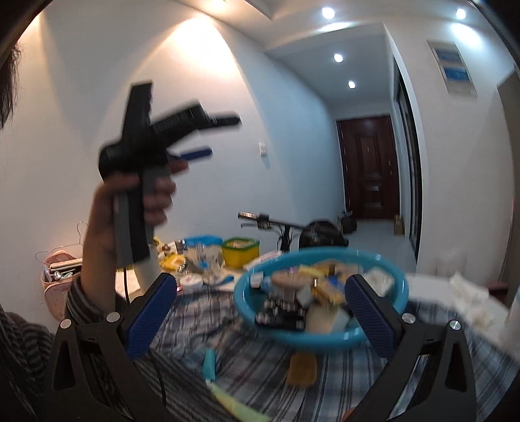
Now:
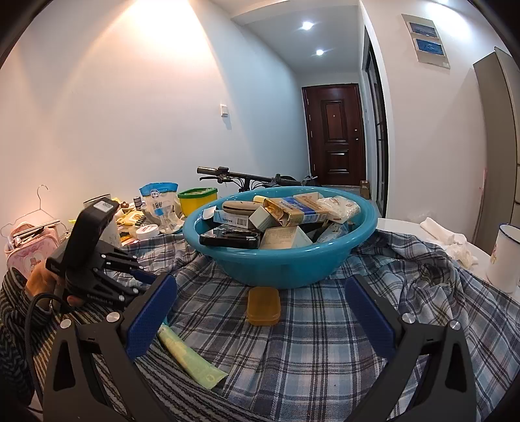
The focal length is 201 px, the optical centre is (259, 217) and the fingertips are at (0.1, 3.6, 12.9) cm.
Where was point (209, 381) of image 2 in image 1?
out of view
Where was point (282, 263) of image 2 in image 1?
[324, 345]
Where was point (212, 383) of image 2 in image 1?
out of view
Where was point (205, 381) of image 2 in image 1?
out of view
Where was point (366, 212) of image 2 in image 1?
[399, 286]
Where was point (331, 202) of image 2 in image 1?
[369, 279]
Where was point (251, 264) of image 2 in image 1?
[298, 343]
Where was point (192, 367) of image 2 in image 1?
[241, 416]
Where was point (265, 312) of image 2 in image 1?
[303, 375]
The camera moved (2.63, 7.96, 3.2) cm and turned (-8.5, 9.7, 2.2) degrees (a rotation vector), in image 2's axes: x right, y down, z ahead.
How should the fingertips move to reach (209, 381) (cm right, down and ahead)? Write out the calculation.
Match in image 1: out of view, so can't triangulate
Depth: about 14.3 cm
Right of the camera: about -4.9 cm
Down from the camera: about 16.3 cm
Offset = (right, down, depth) - fingertips = (-4.9, 16.3, 14.3) - (0.1, 3.6, 12.9) = (-5.0, 12.7, 1.4) cm
Between the fingers? no
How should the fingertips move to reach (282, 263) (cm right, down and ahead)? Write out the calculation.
Match in image 1: (324, 345)
Lens distortion: too large to triangulate
Depth: about 20.8 cm
Right of the camera: about 2.5 cm
Down from the camera: about 4.9 cm
Offset = (right, down, depth) - fingertips = (2.5, 4.9, 20.8) - (0.1, 3.6, 12.9) = (2.4, 1.3, 7.9) cm
Between the fingers? no
